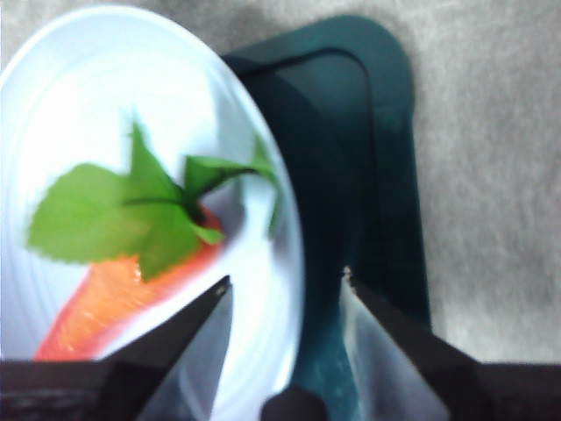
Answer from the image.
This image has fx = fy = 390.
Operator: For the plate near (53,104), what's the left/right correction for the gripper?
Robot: left 0.113 m
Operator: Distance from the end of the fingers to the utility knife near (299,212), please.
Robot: There isn't a utility knife in this view.
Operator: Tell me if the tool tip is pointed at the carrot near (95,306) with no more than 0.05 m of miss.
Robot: no
